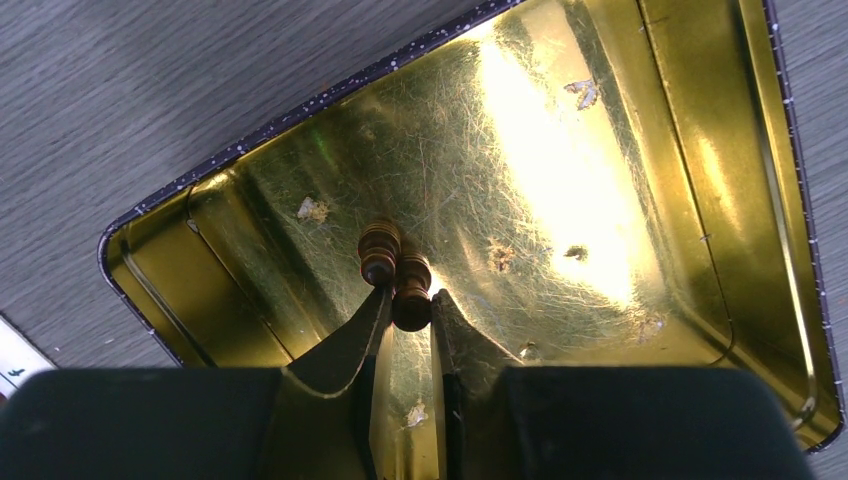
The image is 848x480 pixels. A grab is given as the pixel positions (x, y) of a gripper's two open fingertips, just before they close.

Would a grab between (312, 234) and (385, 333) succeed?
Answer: No

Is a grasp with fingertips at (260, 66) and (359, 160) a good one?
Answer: Yes

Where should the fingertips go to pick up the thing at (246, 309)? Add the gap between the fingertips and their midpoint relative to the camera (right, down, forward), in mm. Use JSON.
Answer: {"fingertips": [[118, 167], [254, 212]], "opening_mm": 41, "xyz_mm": [-71, -17, 131]}

